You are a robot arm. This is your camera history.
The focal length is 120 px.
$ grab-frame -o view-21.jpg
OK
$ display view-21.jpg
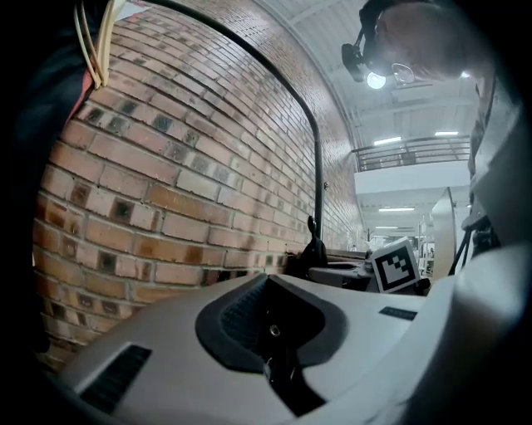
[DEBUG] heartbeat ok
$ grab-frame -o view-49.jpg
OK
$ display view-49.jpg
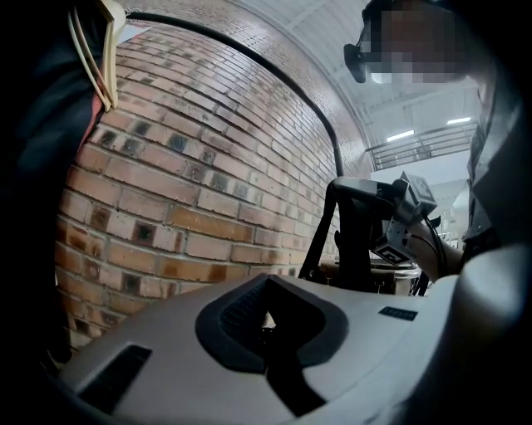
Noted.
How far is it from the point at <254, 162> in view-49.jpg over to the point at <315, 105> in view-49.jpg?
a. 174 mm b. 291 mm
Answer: b
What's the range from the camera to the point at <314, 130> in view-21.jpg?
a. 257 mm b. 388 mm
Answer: b
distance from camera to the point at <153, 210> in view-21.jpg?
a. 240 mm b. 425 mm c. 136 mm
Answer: a
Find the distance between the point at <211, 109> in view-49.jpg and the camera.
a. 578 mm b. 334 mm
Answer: b
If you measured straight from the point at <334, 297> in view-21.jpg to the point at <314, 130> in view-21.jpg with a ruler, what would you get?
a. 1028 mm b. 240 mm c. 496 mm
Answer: c
